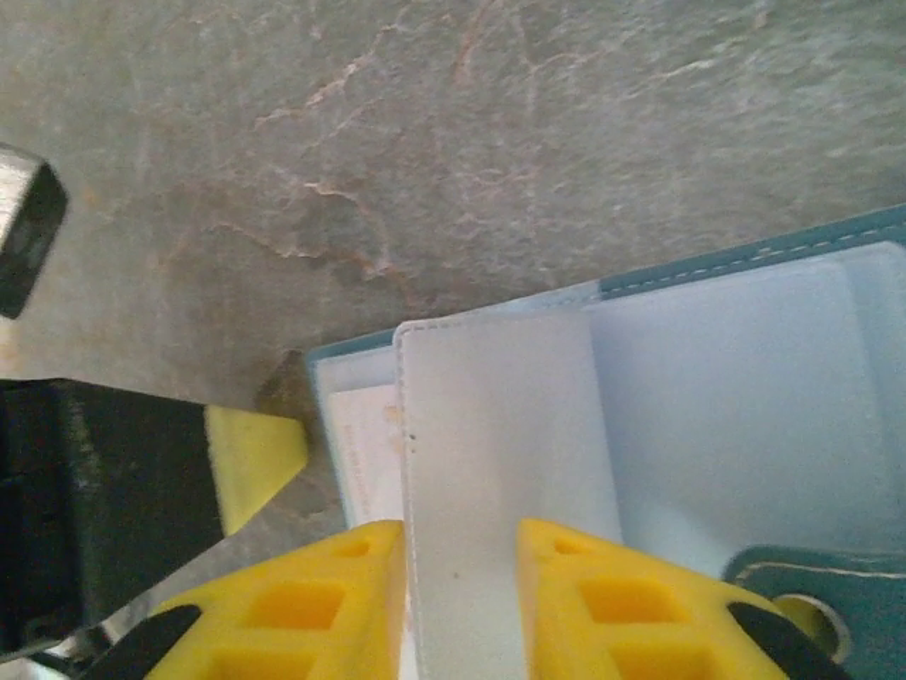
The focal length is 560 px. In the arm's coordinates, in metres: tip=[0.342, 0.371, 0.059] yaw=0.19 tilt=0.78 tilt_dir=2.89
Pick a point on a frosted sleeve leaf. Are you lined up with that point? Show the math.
Frosted sleeve leaf: at (489, 425)
Going straight down, the gripper lands at: (482, 531)
Offset right in the image ≈ -0.005 m
Offset up in the image ≈ 0.017 m
Image right, in the arm's axes = (cos(yaw), sin(yaw)) = (cos(0.19), sin(0.19)) = (0.982, 0.189)
Image up, in the arm's axes = (-sin(yaw), cos(yaw)) = (-0.189, 0.982)
Move = offset right × image right + offset up × image up = -0.005 × (0.982, 0.189) + 0.017 × (-0.189, 0.982) = (-0.008, 0.016) m
New position = tip + move = (0.342, 0.371) + (-0.008, 0.016) = (0.334, 0.387) m
Length of the move = √((-0.008)² + 0.016²) = 0.018 m
Lined up (within 0.02 m)? 0.018 < 0.02, so yes
